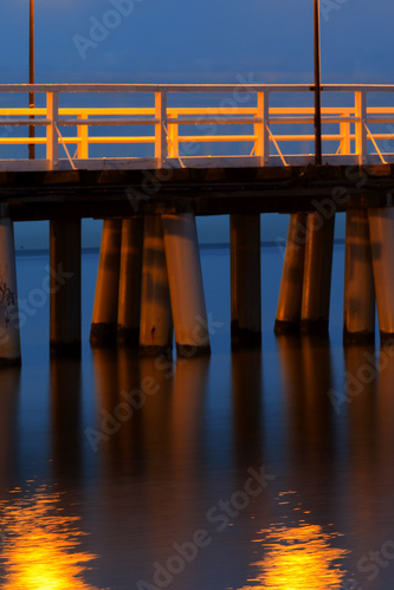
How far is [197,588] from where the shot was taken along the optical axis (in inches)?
422

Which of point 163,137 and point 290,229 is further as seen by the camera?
point 290,229

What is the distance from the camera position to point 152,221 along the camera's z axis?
1099 inches

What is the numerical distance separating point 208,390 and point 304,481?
8.47 meters

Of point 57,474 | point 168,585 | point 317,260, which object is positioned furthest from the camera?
point 317,260

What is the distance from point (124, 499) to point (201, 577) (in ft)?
11.4

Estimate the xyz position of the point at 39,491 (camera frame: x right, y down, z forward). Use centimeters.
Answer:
(-137, 171, 1514)

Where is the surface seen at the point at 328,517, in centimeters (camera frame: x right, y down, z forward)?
(100, 170, 1326)

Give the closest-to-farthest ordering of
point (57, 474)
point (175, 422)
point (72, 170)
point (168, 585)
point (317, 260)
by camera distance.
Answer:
point (168, 585) → point (57, 474) → point (175, 422) → point (72, 170) → point (317, 260)

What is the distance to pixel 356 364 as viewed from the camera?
2702 centimetres

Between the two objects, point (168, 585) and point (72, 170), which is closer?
point (168, 585)

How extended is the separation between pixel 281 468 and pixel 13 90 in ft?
35.4

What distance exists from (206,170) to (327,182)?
237cm

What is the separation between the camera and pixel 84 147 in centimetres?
2723

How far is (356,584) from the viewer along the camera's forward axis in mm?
10652

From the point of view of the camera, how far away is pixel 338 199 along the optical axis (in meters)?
29.4

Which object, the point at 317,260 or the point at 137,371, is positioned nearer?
the point at 137,371

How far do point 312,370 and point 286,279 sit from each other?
830cm

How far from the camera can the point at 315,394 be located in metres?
22.7

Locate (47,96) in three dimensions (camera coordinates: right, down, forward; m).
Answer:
(-2.17, -2.89, 25.71)

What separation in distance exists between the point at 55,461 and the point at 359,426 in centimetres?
379

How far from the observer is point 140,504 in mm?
14189

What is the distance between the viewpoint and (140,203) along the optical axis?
27689mm
